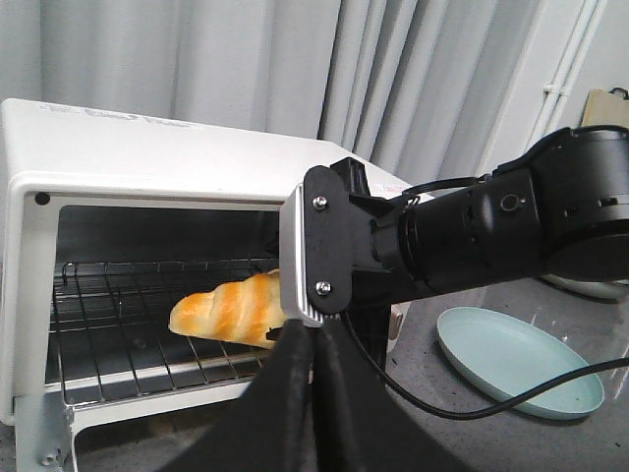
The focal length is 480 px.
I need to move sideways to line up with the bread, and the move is 5.5 centimetres to the left.
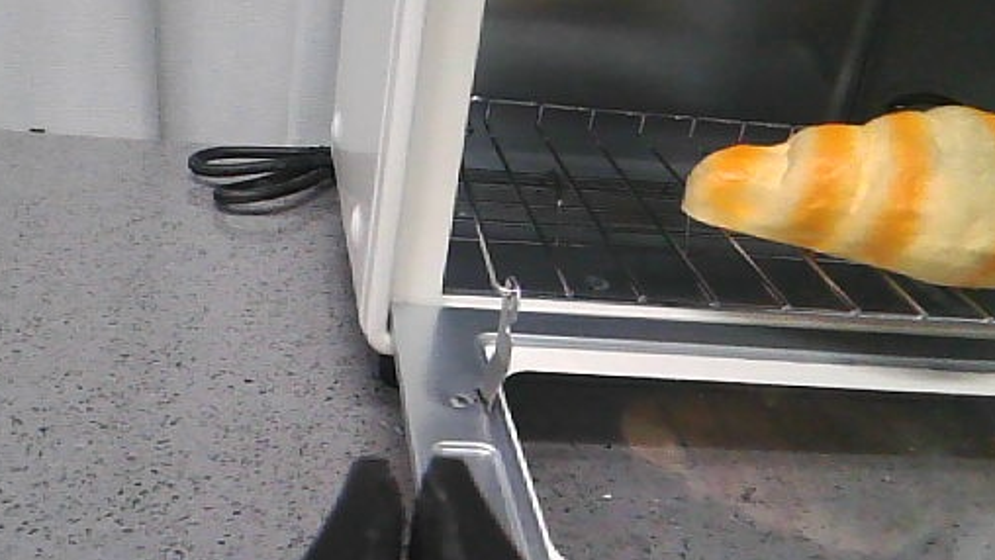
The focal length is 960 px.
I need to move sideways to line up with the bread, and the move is 16.3 centimetres to the right.
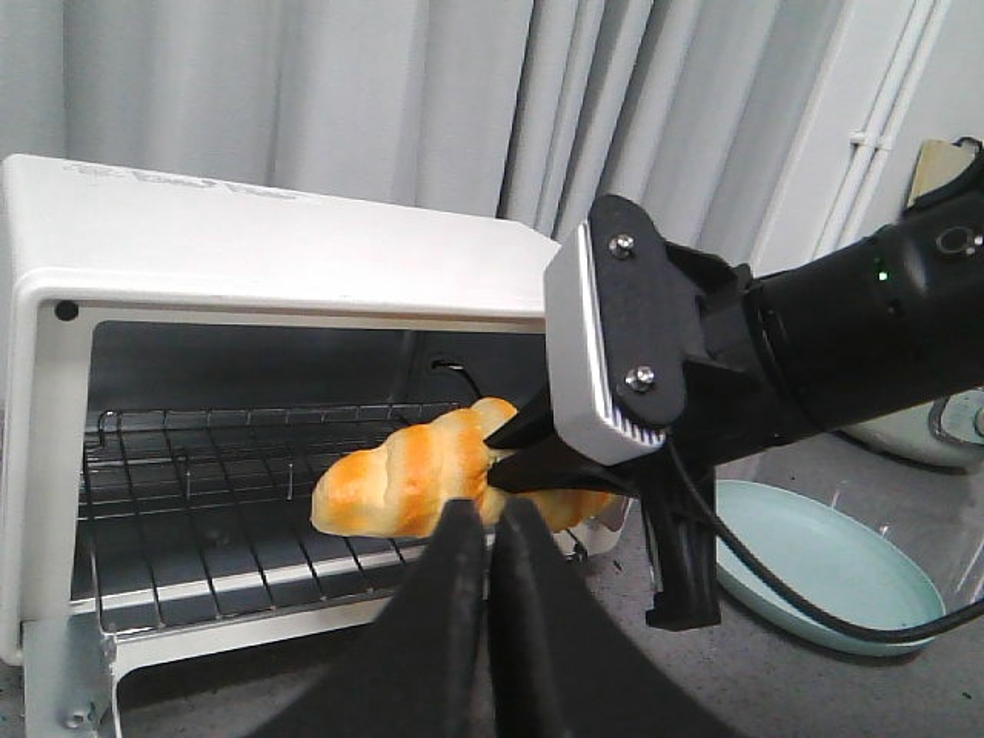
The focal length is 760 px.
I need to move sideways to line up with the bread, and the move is 4.3 centimetres to the left.
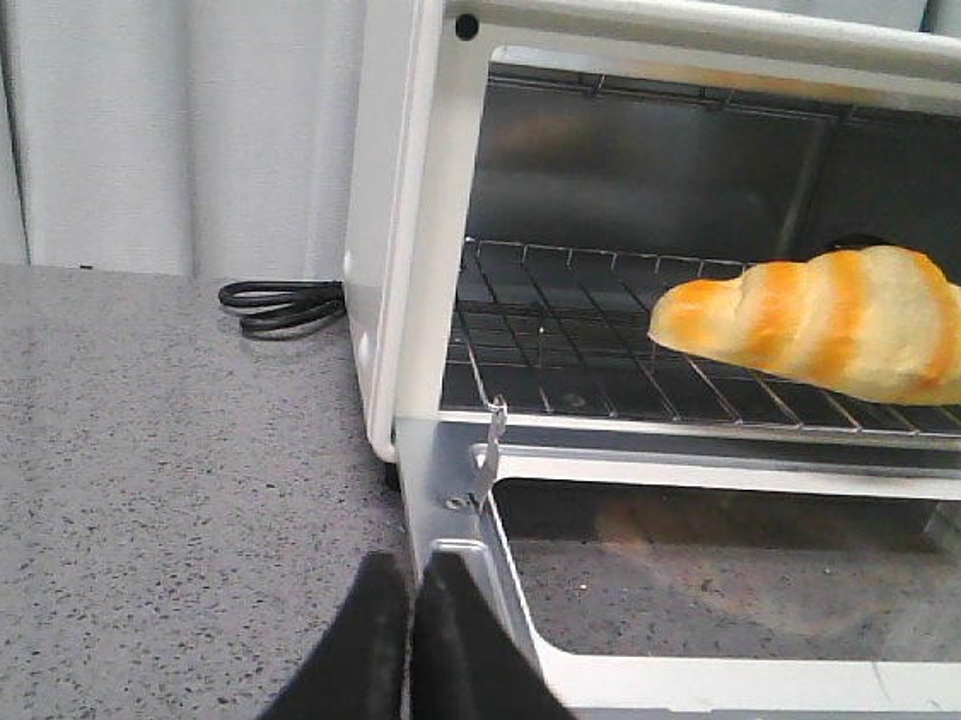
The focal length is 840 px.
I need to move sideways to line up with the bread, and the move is 16.3 centimetres to the right.
